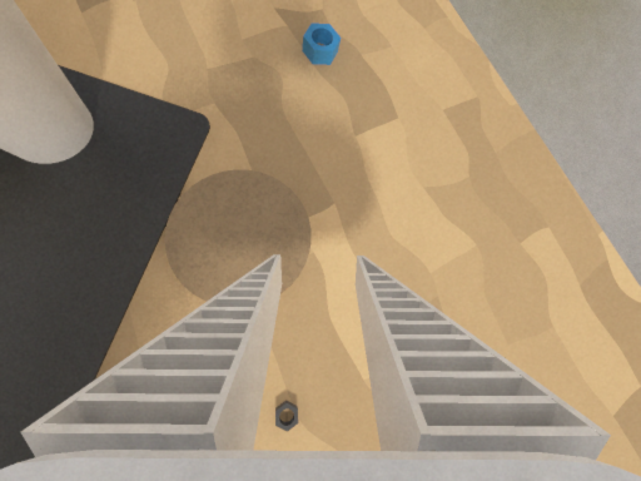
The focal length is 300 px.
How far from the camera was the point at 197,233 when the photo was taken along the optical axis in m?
0.191

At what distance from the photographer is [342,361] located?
0.188m

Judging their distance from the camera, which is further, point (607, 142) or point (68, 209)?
point (607, 142)

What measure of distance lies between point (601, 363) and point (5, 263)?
390 millimetres

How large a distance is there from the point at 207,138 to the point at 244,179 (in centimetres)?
4.3

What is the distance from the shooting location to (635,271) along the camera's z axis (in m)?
1.069

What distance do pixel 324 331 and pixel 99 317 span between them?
132 millimetres

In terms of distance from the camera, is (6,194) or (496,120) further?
(496,120)

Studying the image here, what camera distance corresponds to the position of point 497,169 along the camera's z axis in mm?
241

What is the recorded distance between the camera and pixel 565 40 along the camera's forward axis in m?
1.311

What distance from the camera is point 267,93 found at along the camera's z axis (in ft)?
0.748

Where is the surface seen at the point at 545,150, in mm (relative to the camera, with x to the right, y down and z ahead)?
(189, -75, 253)

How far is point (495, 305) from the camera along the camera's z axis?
0.212 metres

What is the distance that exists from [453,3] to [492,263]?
1.528 metres

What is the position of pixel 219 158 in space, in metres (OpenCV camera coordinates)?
(-0.070, -0.057, 0.210)

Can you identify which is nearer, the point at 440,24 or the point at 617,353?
the point at 617,353

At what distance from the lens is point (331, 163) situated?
22.1 cm
